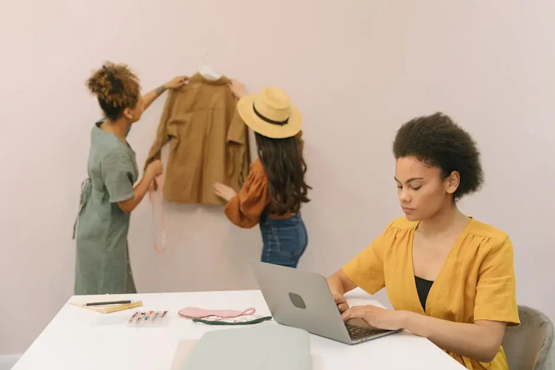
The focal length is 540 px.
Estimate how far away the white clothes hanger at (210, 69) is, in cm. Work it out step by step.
Edges: (201, 55), (219, 78)
Real size across the view ~ 14.0 cm
Size in the image = sqrt((219 - 201)**2 + (78 - 55)**2) = 29 px
Distance = focal length * real size / size in the image = 540 * 14.0 / 29 = 260.7 cm
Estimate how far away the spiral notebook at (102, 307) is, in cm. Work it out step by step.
Edges: (71, 304), (142, 301)
Real size across the view ~ 21.6 cm
Size in the image = sqrt((142 - 71)**2 + (304 - 301)**2) = 71 px
Distance = focal length * real size / size in the image = 540 * 21.6 / 71 = 164.3 cm
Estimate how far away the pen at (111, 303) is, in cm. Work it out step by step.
Edges: (85, 304), (131, 301)
Real size across the view ~ 14.3 cm
Size in the image = sqrt((131 - 85)**2 + (304 - 301)**2) = 46 px
Distance = focal length * real size / size in the image = 540 * 14.3 / 46 = 167.9 cm
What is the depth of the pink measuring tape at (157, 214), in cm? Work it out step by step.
Edges: (156, 179), (160, 252)
Real size across the view ~ 36.5 cm
Size in the image = sqrt((160 - 156)**2 + (252 - 179)**2) = 73 px
Distance = focal length * real size / size in the image = 540 * 36.5 / 73 = 270.0 cm
